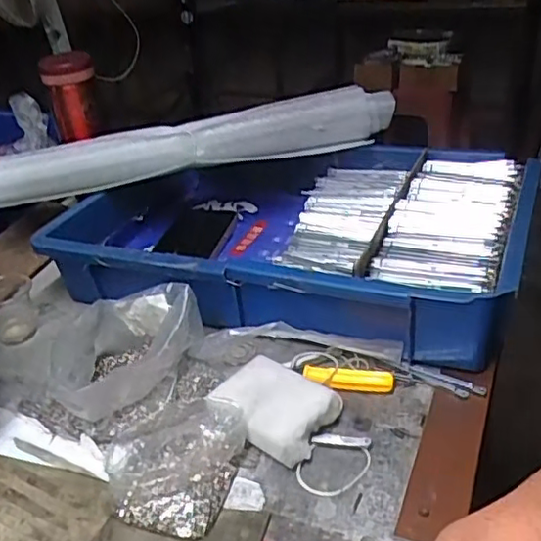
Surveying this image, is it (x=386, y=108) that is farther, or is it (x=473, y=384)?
(x=386, y=108)

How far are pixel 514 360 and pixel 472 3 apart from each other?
0.909m

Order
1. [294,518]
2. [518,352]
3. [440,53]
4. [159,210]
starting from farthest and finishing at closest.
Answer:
[440,53] → [518,352] → [159,210] → [294,518]

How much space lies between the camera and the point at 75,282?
58.6 cm

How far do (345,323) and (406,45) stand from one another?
1274 millimetres

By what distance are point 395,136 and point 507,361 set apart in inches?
28.44

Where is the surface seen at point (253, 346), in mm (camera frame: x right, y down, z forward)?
(-14, 64, 526)

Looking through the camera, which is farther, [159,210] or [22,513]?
[159,210]

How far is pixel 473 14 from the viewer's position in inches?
62.85

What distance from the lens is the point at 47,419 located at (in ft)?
1.533

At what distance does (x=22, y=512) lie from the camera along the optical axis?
40.6cm

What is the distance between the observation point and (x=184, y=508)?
1.267ft

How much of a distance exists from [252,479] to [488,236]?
27.3 cm

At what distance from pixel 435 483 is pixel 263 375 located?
0.466ft

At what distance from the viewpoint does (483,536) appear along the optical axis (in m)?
0.263

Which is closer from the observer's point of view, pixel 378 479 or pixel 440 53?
pixel 378 479

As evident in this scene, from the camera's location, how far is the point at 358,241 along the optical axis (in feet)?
2.014

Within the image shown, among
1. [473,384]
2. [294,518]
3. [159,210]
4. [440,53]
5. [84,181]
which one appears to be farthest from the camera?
[440,53]

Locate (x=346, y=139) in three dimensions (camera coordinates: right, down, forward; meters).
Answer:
(0.081, -0.139, 0.665)

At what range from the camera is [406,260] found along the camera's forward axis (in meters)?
0.504

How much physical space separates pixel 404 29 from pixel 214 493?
1427 mm

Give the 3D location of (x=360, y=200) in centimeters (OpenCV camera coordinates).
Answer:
(9.3, -7.3, 64.9)

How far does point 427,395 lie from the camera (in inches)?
18.18
